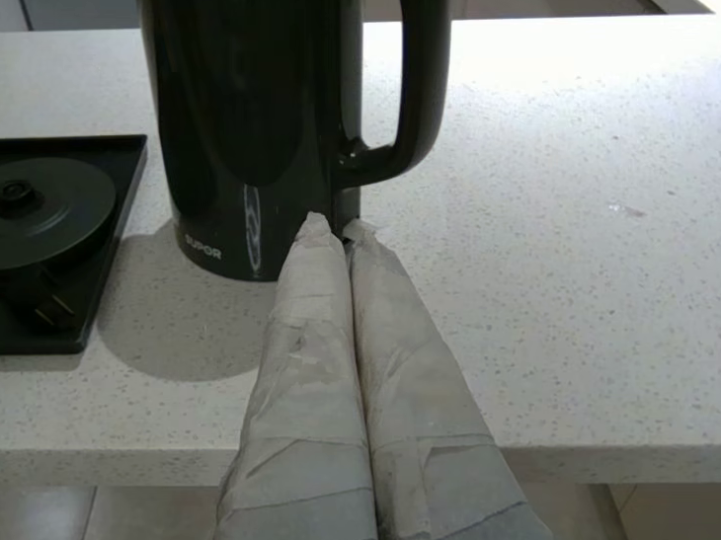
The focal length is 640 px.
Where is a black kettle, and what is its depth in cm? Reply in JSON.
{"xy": [252, 8], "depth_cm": 30.6}
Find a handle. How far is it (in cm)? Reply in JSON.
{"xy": [428, 21], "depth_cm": 29.5}
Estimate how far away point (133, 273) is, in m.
0.436
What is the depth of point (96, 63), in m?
0.660
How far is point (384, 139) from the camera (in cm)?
55.6
